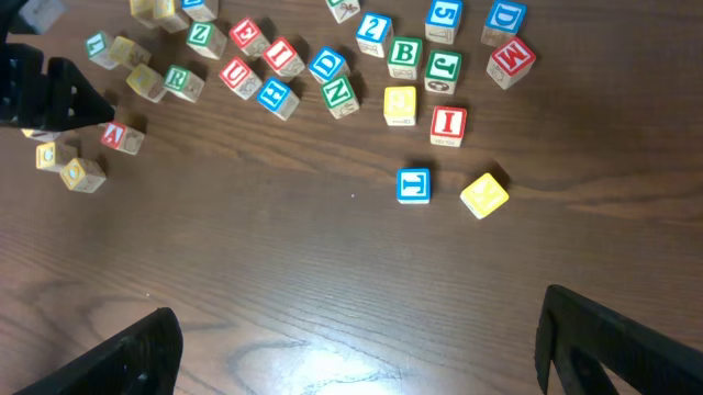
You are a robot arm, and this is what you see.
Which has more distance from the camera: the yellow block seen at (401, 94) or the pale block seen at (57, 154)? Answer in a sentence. As for the pale block seen at (57, 154) and the yellow block seen at (401, 94), the farther away is the pale block.
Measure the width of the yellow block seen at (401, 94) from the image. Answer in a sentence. For the yellow block seen at (401, 94), the width is 0.030 metres.
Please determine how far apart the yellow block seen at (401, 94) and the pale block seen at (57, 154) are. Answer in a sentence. The estimated distance from the pale block seen at (57, 154) to the yellow block seen at (401, 94) is 0.434 metres.
